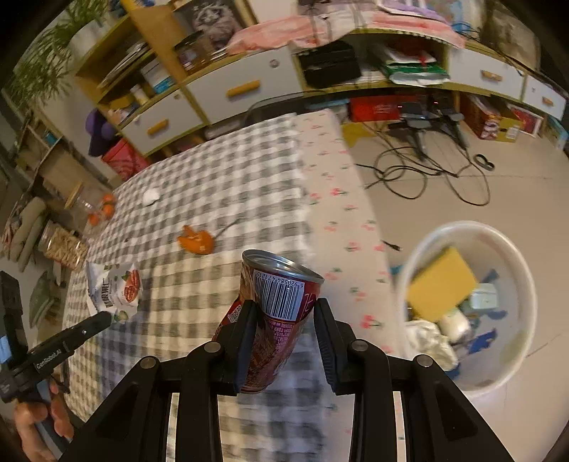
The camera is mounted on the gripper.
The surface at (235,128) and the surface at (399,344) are 867 mm apart.
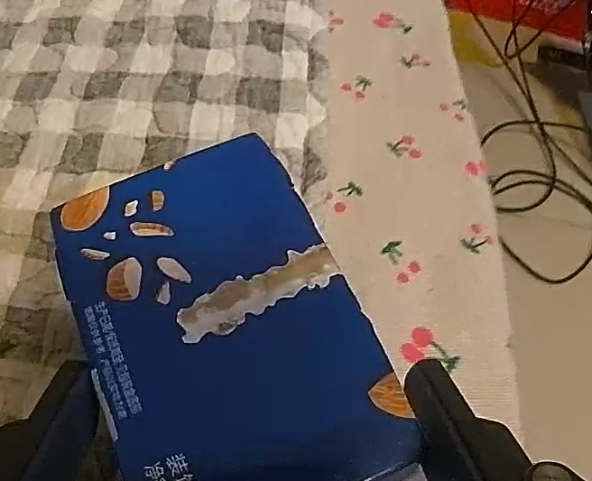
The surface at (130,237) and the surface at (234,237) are 24 mm apart.
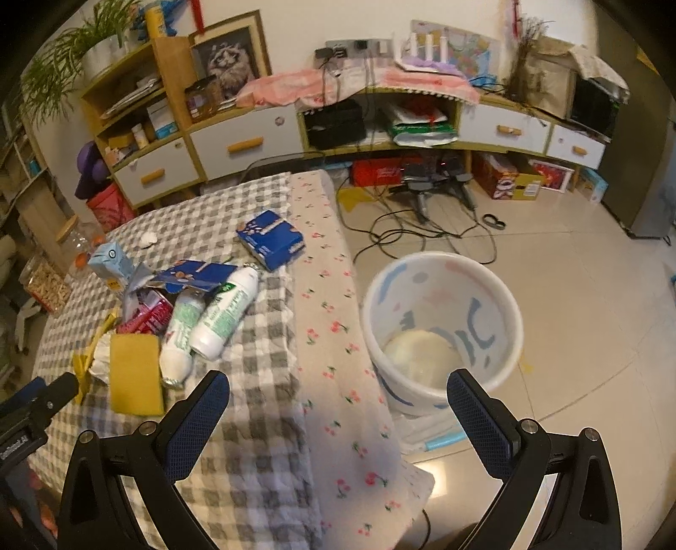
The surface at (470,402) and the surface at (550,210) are 1242 mm apart.
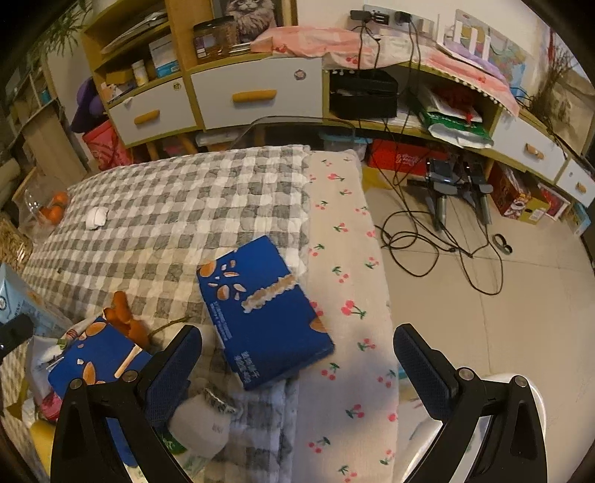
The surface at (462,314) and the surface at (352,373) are 481 mm apart.
